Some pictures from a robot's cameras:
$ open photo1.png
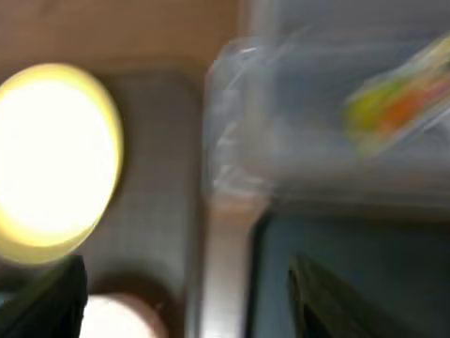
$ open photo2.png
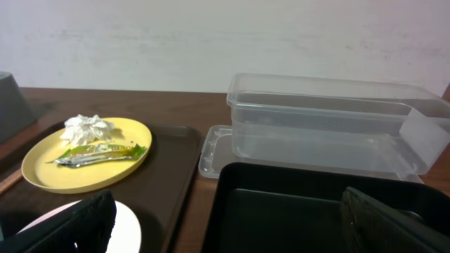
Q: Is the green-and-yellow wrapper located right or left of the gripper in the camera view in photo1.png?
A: right
